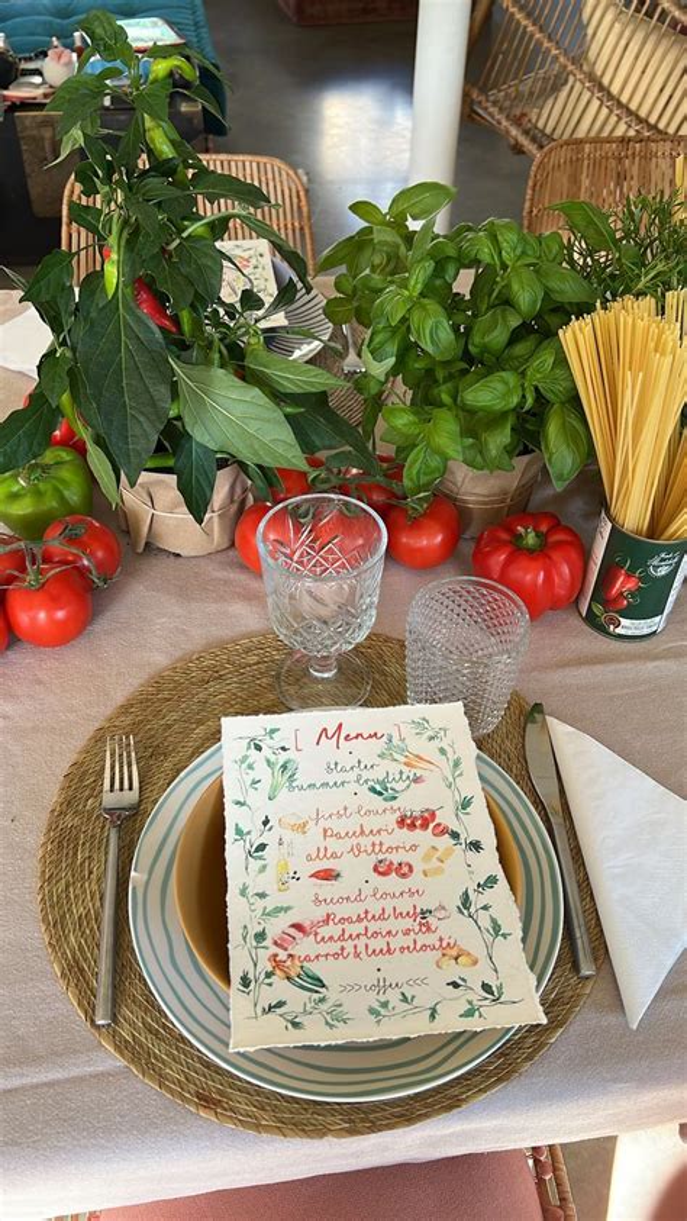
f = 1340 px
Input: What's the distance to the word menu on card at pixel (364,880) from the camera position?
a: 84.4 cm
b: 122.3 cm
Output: a
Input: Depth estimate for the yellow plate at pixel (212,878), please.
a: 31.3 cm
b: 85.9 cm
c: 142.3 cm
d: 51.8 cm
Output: b
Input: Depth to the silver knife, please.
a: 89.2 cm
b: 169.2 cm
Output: a
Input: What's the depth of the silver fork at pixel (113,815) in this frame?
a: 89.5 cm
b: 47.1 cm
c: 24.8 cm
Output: a
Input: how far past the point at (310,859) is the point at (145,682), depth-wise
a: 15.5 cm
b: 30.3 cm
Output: a
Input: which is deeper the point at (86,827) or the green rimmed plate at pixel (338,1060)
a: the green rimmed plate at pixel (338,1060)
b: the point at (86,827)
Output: b
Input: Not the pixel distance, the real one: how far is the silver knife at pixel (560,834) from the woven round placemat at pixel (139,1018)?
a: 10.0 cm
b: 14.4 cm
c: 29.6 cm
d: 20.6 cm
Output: c
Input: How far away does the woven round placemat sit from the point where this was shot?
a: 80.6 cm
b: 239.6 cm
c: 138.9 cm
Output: a
